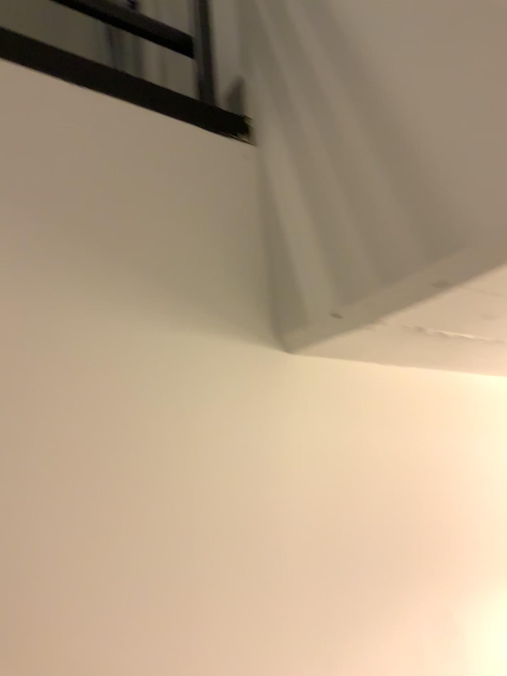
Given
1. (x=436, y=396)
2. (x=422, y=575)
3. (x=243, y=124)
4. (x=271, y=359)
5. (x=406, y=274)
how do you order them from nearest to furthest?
(x=406, y=274)
(x=271, y=359)
(x=422, y=575)
(x=243, y=124)
(x=436, y=396)

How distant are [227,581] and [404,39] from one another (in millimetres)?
650

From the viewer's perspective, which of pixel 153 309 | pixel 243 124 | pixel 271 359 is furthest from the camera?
pixel 243 124

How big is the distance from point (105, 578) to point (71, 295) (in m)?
0.31

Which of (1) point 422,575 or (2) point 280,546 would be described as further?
(1) point 422,575

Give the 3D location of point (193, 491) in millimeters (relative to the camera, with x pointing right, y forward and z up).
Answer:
(-70, 661, -188)

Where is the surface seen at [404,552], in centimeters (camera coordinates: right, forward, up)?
(22, 82, -32)

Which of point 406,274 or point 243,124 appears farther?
point 243,124

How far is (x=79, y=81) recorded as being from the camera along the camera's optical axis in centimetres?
81

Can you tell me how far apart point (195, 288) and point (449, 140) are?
0.36 meters

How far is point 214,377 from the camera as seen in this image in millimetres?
726

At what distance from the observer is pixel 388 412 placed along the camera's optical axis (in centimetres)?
91

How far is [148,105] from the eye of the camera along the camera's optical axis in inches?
33.6

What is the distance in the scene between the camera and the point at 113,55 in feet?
3.60

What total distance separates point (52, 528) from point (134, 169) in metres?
0.46

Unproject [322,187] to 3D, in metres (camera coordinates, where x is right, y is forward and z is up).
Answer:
(0.09, 0.73, 0.18)

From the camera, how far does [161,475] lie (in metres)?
0.64

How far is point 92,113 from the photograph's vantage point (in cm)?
74

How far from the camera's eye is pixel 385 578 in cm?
80

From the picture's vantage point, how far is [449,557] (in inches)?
34.7

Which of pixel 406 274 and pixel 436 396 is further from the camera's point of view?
pixel 436 396

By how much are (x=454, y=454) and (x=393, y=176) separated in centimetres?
53

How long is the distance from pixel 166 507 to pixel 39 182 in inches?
16.0
